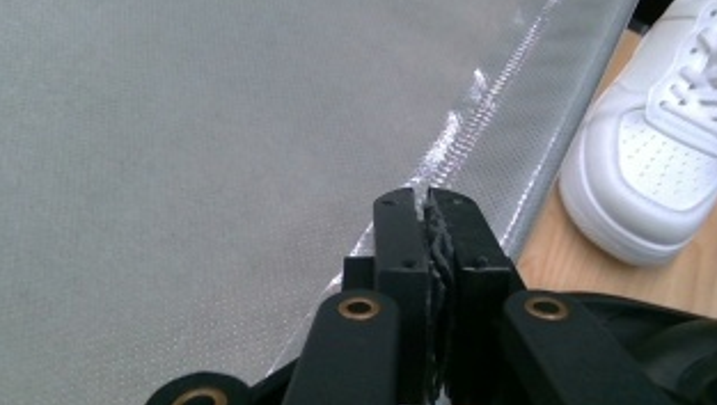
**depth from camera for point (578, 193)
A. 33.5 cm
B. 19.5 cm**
A

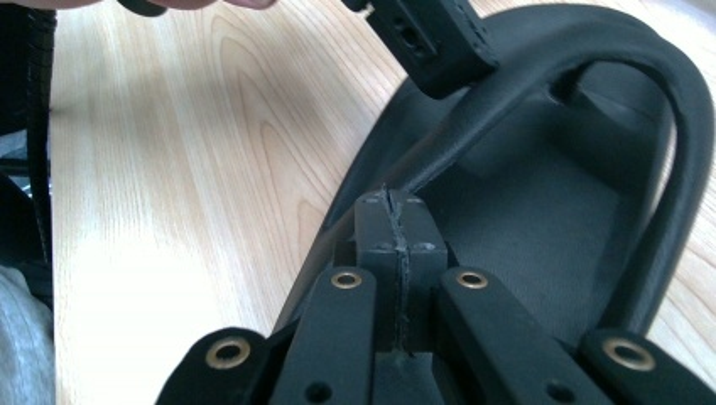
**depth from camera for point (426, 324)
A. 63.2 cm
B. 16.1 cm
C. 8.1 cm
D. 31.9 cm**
C

